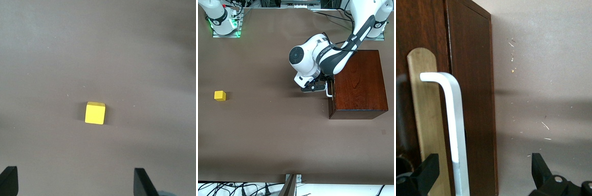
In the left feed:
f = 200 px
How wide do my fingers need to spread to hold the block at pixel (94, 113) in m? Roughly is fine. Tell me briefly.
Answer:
Width-wise, the block at pixel (94, 113) comes in at 0.05 metres.
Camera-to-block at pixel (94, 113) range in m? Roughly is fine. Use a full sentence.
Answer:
The block at pixel (94, 113) appears at a camera distance of 0.53 metres.
